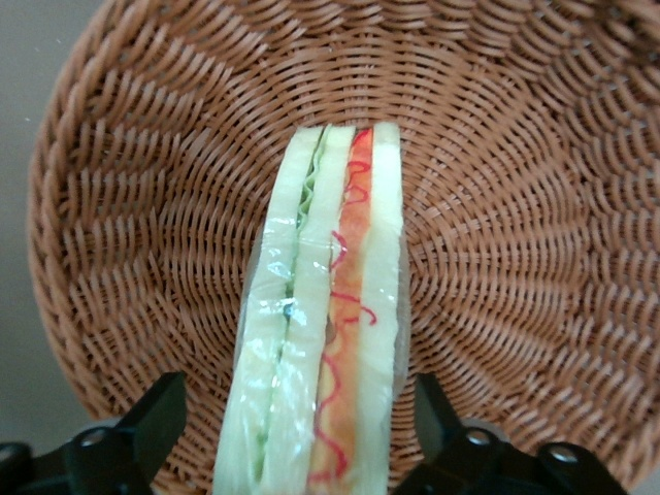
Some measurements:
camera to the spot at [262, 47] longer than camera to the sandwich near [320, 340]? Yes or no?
Yes.
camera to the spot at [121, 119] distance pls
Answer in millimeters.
169
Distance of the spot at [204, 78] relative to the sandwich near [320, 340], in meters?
0.132
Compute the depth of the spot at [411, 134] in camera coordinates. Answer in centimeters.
19.0
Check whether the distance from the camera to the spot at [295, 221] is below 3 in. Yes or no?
No.
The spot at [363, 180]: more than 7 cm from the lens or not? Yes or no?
Yes.
